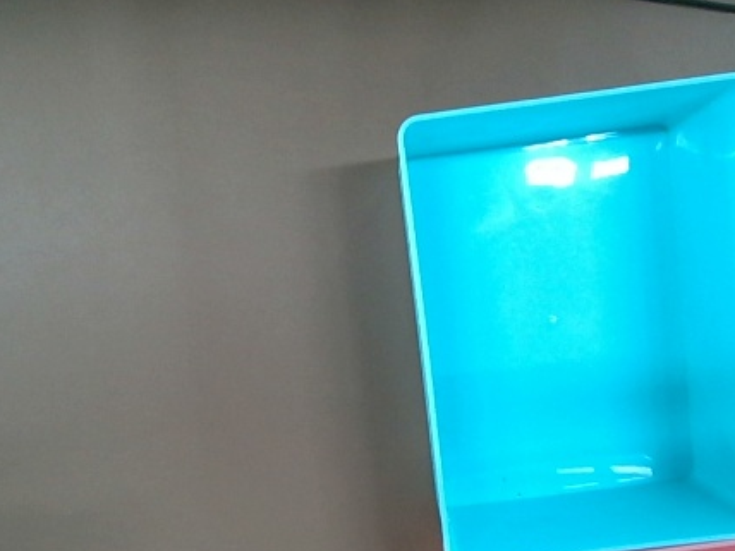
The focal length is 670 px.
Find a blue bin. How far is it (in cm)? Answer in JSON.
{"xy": [588, 227], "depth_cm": 54.1}
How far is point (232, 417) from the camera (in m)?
0.56
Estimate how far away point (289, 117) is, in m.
0.54
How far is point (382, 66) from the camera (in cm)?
53.3
